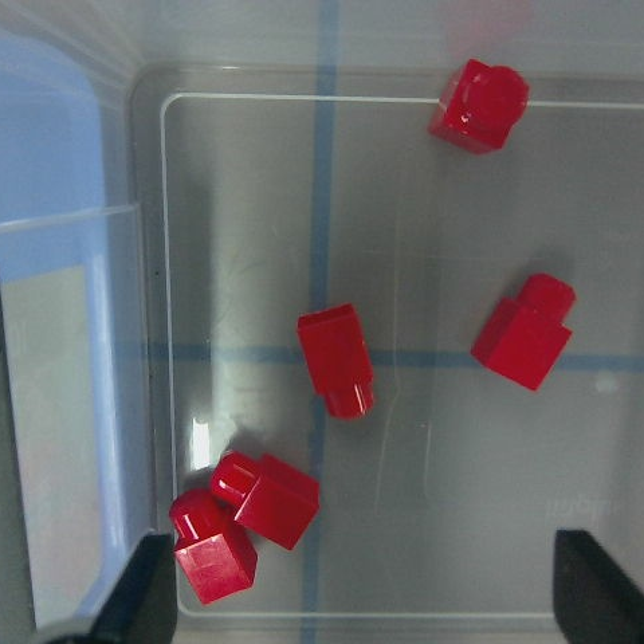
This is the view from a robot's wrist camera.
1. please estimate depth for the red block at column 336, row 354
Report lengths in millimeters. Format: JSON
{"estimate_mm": 314}
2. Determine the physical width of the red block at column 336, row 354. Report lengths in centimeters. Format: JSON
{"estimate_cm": 3.2}
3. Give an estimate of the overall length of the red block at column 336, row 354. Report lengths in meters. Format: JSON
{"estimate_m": 0.058}
